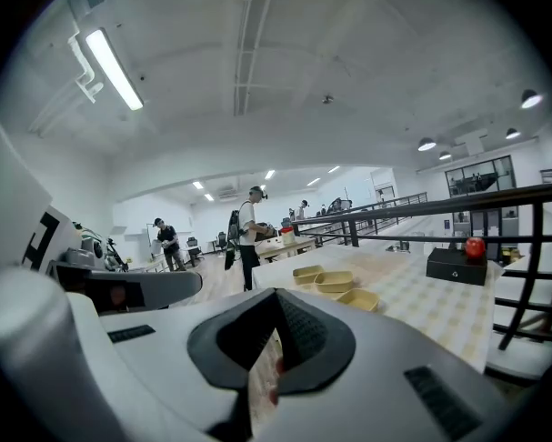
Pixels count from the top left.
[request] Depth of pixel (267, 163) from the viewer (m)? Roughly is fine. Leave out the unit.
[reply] 2.54
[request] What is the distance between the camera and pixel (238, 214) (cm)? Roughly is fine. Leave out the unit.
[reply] 193
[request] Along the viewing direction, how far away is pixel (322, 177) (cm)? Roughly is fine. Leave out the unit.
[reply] 524
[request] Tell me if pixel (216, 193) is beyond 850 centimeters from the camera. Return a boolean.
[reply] false
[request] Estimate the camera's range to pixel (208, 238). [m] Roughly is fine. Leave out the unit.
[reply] 5.62
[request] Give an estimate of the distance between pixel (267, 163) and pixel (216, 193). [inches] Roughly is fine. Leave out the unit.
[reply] 153
